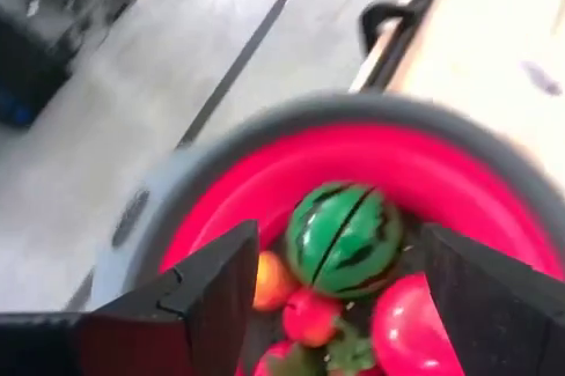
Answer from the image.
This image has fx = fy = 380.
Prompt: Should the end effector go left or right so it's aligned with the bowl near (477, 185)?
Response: Right

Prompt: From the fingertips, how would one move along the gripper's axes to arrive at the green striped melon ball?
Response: Right: 8 millimetres; down: 34 millimetres; forward: 59 millimetres

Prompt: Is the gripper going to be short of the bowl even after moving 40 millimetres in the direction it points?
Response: Yep

